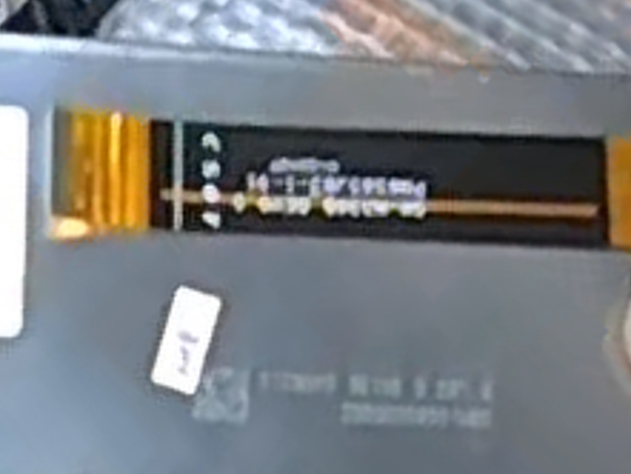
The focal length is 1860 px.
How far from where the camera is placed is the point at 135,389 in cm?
27.2

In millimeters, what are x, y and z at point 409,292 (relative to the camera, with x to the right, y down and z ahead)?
(14, 9, 285)

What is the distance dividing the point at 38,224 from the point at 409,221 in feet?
0.187

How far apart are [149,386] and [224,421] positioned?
0.012 meters

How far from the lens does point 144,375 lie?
27.3 cm

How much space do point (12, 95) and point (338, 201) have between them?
2.05 inches

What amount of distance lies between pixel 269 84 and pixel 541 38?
0.594 ft

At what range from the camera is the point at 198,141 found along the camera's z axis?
283 millimetres

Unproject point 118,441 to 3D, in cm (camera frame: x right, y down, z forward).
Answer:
(-2.9, 3.0, 27.0)

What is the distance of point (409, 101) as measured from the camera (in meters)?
0.292

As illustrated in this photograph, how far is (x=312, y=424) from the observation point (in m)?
0.277

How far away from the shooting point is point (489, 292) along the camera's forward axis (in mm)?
287

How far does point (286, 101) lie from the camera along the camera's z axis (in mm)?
288

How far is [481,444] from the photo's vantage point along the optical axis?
0.282 meters

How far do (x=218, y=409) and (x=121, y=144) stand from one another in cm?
4.2

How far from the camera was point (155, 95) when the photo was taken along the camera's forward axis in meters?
0.283

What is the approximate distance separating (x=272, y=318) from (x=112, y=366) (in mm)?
25

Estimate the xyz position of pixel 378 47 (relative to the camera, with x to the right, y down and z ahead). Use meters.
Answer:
(0.015, -0.046, 0.454)
